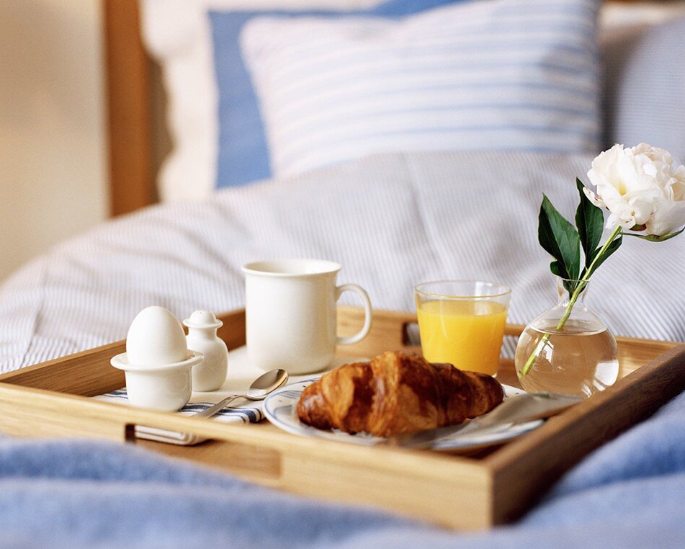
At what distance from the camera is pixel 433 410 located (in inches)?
26.1

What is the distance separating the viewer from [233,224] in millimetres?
1378

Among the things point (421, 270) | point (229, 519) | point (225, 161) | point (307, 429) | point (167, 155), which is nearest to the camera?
point (229, 519)

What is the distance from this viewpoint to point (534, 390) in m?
0.84

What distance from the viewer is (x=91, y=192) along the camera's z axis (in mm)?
2494

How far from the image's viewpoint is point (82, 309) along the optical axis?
3.72ft

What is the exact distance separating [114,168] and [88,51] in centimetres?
34

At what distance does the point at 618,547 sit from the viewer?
0.46 m

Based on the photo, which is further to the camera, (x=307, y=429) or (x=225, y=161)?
(x=225, y=161)

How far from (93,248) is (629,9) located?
4.61 ft

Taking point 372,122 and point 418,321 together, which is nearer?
point 418,321

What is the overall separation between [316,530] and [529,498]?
0.16 metres

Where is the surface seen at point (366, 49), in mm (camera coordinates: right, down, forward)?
(47, -433, 1656)

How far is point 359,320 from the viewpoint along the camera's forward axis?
3.68ft

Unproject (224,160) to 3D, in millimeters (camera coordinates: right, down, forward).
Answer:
(-282, -272, 2043)

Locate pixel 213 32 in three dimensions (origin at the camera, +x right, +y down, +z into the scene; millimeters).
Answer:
(-315, -590, 2093)

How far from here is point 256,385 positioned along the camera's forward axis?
2.79 feet

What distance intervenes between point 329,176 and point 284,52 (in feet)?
1.46

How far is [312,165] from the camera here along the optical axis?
1.66 m

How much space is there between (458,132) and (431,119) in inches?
2.1

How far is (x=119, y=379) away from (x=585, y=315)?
48 centimetres

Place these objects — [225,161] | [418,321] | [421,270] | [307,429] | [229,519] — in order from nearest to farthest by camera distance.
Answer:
[229,519], [307,429], [418,321], [421,270], [225,161]

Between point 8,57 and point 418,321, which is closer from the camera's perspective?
point 418,321
